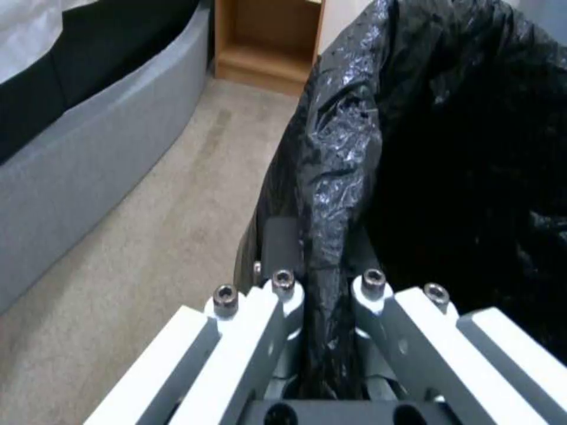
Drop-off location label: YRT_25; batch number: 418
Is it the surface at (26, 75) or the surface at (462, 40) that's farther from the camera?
surface at (26, 75)

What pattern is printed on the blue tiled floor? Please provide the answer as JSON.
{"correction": "The floor is not blue tile; it is plain beige carpet.", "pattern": null}

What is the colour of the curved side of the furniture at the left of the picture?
Grey

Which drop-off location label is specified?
YRT_25

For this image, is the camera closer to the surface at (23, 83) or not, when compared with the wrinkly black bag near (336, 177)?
no

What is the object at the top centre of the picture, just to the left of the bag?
It is a piece of wooden furniture with an open compartment.

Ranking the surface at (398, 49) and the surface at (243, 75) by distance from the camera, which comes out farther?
surface at (243, 75)

